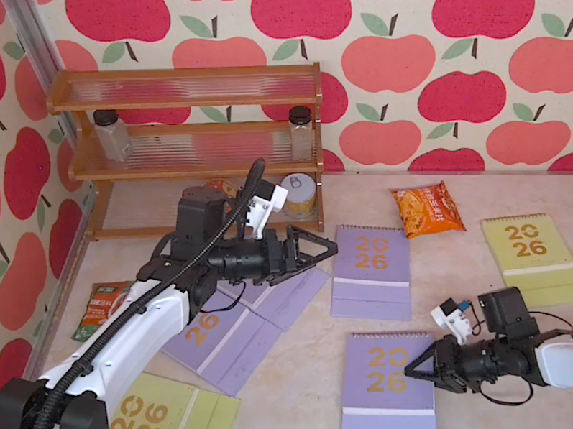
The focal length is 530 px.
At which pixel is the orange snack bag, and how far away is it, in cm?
(425, 210), 110.7 cm
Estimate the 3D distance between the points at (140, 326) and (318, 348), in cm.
47.0
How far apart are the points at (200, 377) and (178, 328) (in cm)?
34.8
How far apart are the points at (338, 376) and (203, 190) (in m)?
0.431
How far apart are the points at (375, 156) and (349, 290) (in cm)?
36.6
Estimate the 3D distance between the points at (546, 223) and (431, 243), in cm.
25.8
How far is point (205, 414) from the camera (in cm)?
87.6
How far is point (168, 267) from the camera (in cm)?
63.6
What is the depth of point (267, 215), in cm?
74.7
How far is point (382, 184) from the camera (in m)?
1.221
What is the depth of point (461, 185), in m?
1.223
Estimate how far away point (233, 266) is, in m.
0.706
